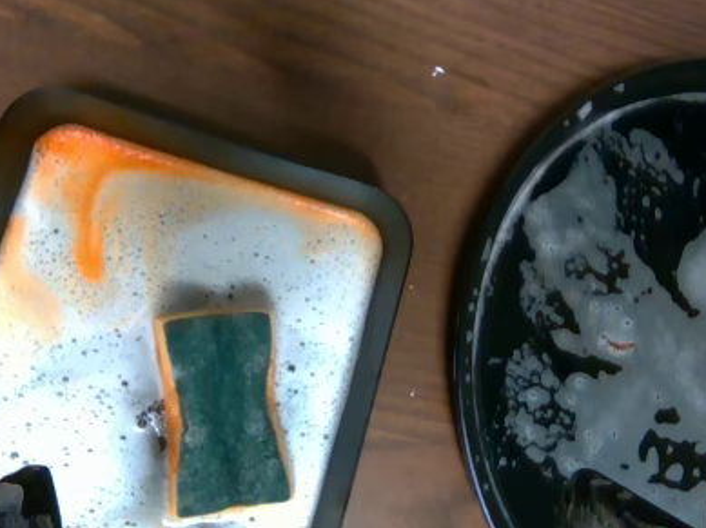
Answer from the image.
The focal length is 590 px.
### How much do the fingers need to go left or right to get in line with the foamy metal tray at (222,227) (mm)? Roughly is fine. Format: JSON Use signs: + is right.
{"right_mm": -42}

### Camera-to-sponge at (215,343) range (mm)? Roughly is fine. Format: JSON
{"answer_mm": 260}

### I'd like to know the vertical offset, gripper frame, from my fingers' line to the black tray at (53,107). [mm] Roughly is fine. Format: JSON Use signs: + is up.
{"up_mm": 30}

